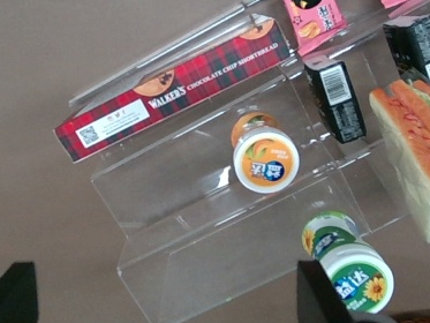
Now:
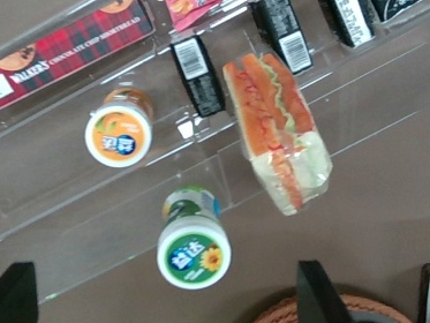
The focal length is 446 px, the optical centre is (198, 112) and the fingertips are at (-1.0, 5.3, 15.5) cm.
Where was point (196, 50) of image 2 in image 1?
[341, 76]
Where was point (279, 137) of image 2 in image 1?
out of view
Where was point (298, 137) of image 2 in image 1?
out of view
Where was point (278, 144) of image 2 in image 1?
out of view
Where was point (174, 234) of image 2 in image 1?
[339, 263]
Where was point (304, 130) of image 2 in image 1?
out of view
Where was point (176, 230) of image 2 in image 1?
[341, 258]
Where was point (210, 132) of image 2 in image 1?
[351, 158]
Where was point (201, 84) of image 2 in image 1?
[344, 110]
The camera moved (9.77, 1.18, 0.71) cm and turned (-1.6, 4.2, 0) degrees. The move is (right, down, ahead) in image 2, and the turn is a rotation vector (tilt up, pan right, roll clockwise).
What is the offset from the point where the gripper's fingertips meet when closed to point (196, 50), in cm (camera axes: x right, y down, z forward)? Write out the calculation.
In image 1: (341, 76)
Lens distortion: small
Corrected for the turn = (341, 76) rotated by (1.6, -4.2, 0) degrees = (306, 64)
Shift in x = 306 - 196 = 110 px
Pixels from centre = 306 - 198 = 108 px
Depth = (focal length * move right - pixels from centre * move ahead) / shift = (446 * 9.77 - 108 * 0.71) / 110 = (4357.42 - 76.68) / 110 = 4280.74 / 110 = 38.9 cm
Right of the camera = (x - centre x) * depth / focal length = (196 - 198) * 38.9 / 446 = -0.2 cm
Down from the camera = (y - centre y) * depth / focal length = (50 - 112) * 38.9 / 446 = -5.4 cm
Offset = (right, down, depth) - fingertips = (-0.2, -5.4, 38.9) - (-1.0, 5.3, 15.5) = (0.8, -10.7, 23.4) cm
Between the fingers? no
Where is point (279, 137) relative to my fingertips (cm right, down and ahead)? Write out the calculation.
In image 1: out of view, so can't triangulate
Estimated depth ≈ 30.1 cm
Right of the camera = (x - centre x) * depth / focal length = (279 - 198) * 30.1 / 446 = 5.5 cm
Down from the camera = (y - centre y) * depth / focal length = (137 - 112) * 30.1 / 446 = 1.7 cm
Offset = (right, down, depth) - fingertips = (5.5, 1.7, 30.1) - (-1.0, 5.3, 15.5) = (6.5, -3.6, 14.6) cm
Between the fingers? no
